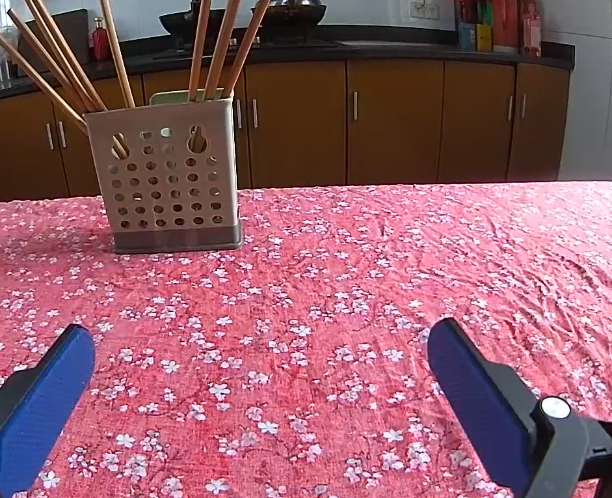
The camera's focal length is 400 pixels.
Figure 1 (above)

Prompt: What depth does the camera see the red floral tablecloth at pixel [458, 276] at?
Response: 338 millimetres.

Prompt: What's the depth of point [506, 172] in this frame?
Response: 1699 millimetres.

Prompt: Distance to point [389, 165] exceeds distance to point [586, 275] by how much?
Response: 1273 millimetres.

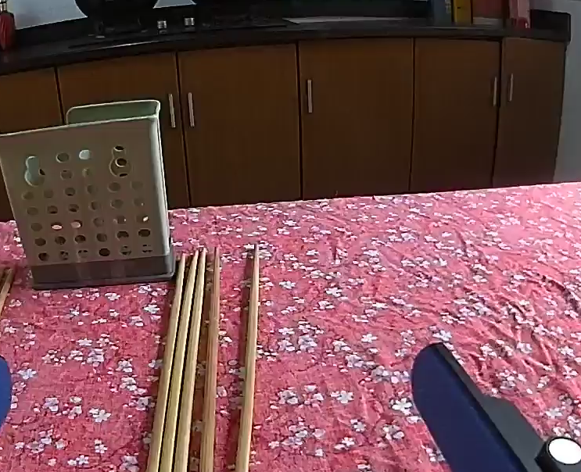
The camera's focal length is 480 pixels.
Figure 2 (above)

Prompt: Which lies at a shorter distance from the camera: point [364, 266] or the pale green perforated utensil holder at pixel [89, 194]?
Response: The pale green perforated utensil holder at pixel [89, 194].

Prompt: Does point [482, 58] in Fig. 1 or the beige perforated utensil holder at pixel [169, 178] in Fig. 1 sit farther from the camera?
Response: Point [482, 58] in Fig. 1.

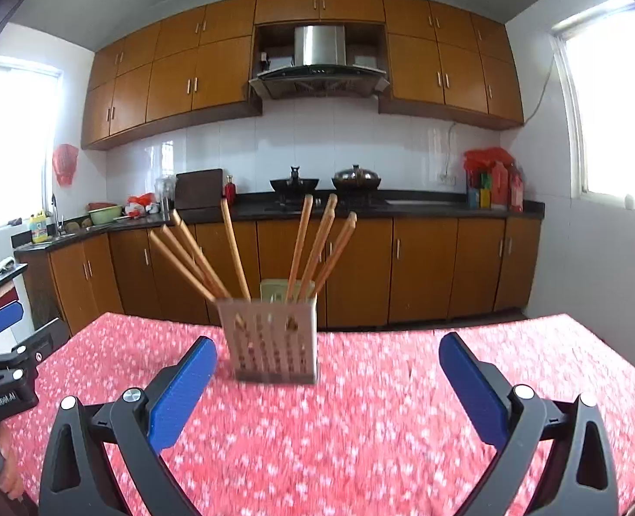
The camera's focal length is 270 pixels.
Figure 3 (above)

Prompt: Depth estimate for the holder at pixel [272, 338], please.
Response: 345 millimetres.

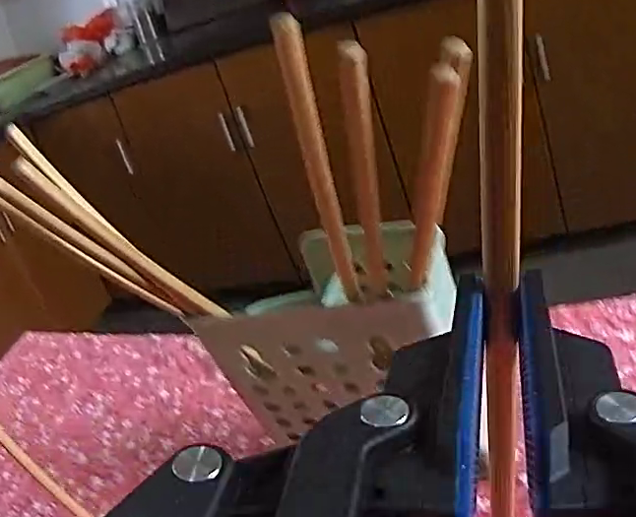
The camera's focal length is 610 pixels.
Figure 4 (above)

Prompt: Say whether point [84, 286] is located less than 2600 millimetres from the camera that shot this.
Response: Yes.

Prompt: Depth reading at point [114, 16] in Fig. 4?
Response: 2069 millimetres.

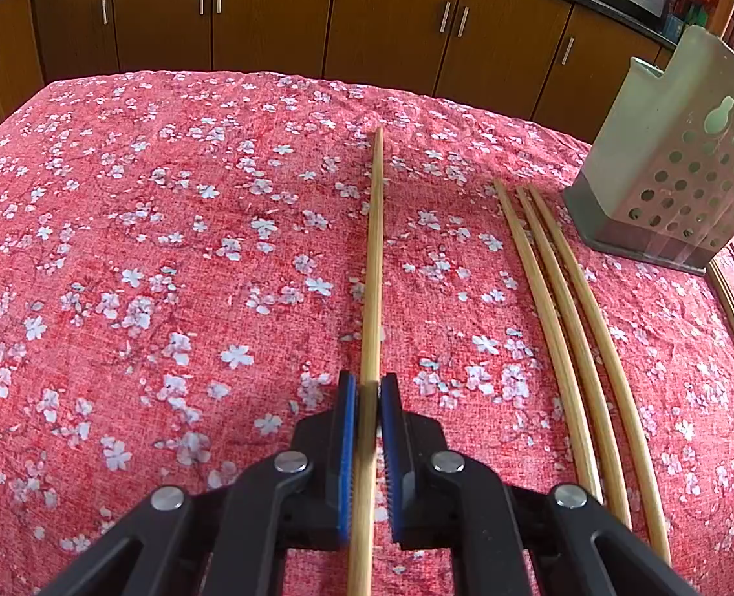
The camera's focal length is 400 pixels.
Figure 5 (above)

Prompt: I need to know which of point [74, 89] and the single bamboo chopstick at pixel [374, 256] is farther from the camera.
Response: Point [74, 89].

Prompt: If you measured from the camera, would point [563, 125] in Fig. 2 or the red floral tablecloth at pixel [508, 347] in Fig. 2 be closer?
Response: The red floral tablecloth at pixel [508, 347] in Fig. 2.

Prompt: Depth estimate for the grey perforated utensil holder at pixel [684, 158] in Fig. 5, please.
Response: 147 millimetres.

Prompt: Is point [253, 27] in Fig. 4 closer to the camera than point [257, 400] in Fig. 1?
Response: No.

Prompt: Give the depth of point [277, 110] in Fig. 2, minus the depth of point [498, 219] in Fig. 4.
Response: 1407 millimetres.

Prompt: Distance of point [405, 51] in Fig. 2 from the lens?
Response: 1515 millimetres.

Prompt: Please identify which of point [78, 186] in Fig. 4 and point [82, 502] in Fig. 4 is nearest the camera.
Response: Point [82, 502] in Fig. 4.

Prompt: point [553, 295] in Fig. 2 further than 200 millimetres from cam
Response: Yes.

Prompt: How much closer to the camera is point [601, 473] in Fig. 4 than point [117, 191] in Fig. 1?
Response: 270 millimetres.

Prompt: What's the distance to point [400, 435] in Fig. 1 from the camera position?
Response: 203 millimetres.

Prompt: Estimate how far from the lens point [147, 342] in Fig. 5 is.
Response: 128 millimetres.

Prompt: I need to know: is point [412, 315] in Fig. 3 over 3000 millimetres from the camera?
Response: No.

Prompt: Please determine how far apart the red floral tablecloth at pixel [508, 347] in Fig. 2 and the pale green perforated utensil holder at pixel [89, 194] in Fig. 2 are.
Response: 334 millimetres.

